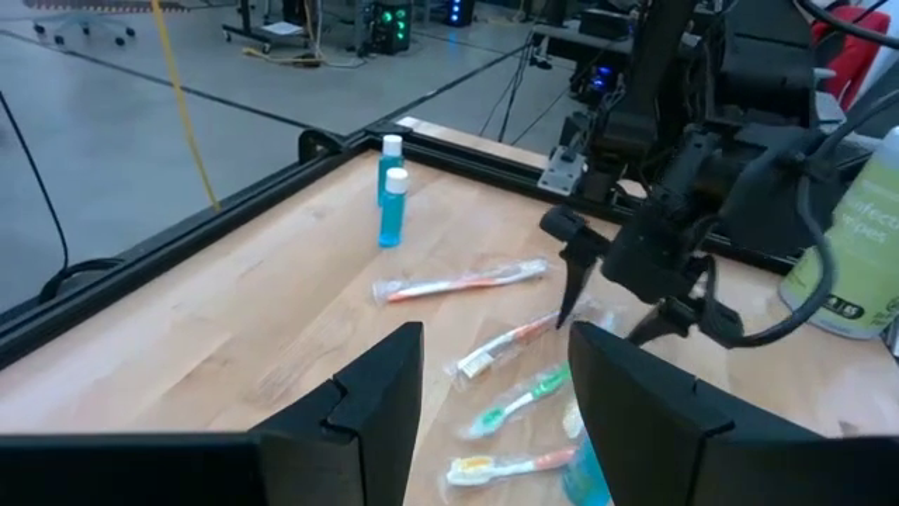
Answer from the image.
For the arm to point straight at the toothbrush @ x=475, y=471, its up/down shift in the gripper's own frame is 0.197 m down.
